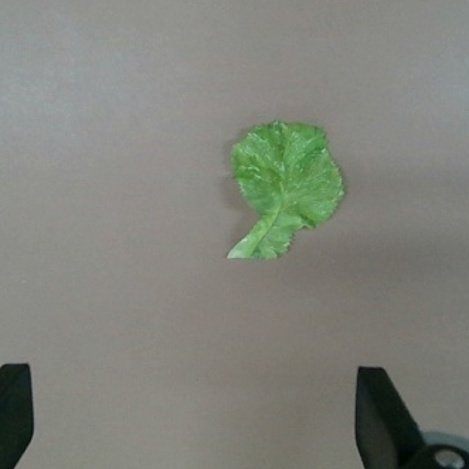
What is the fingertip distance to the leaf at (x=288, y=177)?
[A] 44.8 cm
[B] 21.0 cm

A

